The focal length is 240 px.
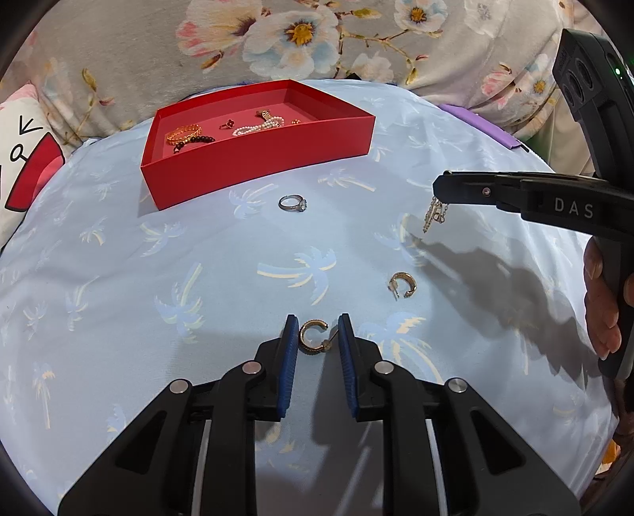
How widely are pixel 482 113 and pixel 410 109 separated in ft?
1.34

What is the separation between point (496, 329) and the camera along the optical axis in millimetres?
126

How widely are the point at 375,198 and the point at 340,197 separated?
0.105ft

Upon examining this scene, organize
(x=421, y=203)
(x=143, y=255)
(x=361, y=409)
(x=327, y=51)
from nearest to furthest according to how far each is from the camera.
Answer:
1. (x=361, y=409)
2. (x=143, y=255)
3. (x=421, y=203)
4. (x=327, y=51)

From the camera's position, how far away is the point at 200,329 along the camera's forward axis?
122 millimetres

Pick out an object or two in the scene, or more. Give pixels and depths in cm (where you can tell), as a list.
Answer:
- red tray (257, 158): 20.7 cm
- silver ring (292, 203)
- gold hoop earring (310, 337)

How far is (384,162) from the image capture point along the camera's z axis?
10.21 inches

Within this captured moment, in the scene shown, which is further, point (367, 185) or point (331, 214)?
point (367, 185)

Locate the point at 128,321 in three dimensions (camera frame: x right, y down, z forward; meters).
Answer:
(-0.120, 0.041, 0.118)

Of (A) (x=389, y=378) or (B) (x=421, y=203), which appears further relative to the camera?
(B) (x=421, y=203)

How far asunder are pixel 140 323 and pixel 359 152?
0.27 meters

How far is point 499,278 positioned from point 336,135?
8.01 inches

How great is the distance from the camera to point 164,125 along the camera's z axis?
0.30m

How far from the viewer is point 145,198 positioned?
0.20 metres

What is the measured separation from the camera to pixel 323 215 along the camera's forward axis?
7.50 inches

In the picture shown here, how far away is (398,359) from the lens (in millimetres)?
116

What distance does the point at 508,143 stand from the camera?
0.43 metres

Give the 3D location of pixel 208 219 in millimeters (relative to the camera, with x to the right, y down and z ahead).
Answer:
(-88, -31, 182)
